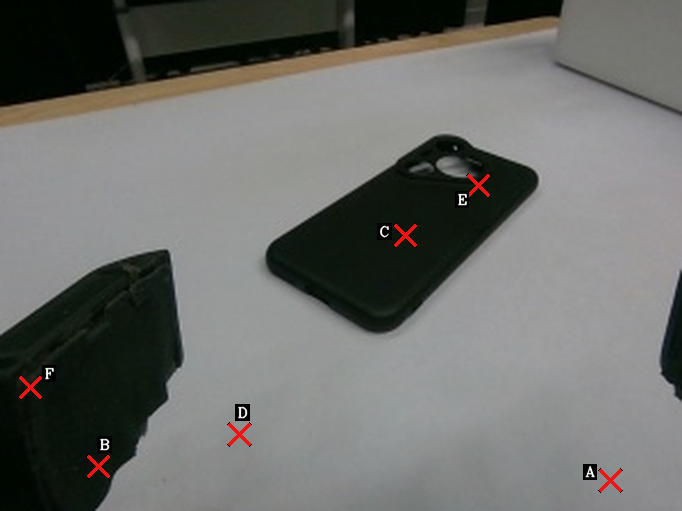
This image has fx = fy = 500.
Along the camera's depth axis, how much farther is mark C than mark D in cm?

7.2 centimeters

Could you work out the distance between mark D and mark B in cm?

11.0 centimeters

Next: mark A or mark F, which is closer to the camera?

Mark F

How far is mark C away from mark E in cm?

6.7 centimeters

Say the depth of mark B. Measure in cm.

7.1 centimeters

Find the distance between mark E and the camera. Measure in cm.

28.3 centimeters

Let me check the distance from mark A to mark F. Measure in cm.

17.1 centimeters

